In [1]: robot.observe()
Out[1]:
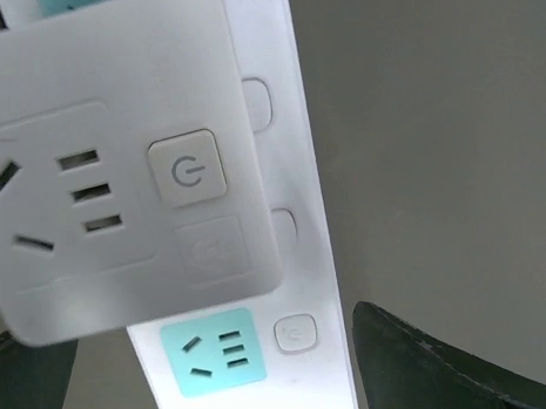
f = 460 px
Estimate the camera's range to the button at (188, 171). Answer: 3.3 inches.
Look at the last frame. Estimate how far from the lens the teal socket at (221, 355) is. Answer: 6.7 inches.
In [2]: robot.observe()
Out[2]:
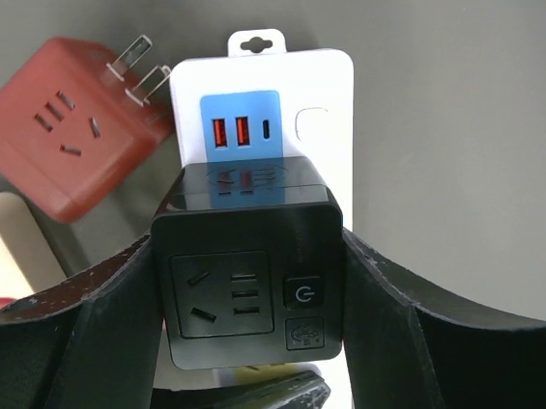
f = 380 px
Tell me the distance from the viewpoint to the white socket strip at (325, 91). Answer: 6.2 inches.
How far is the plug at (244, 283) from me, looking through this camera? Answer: 4.6 inches.
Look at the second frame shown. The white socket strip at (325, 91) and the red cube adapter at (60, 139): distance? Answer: 4.3 inches.
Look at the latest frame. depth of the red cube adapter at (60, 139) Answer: 5.9 inches.
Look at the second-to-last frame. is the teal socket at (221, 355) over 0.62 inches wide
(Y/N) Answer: Y.
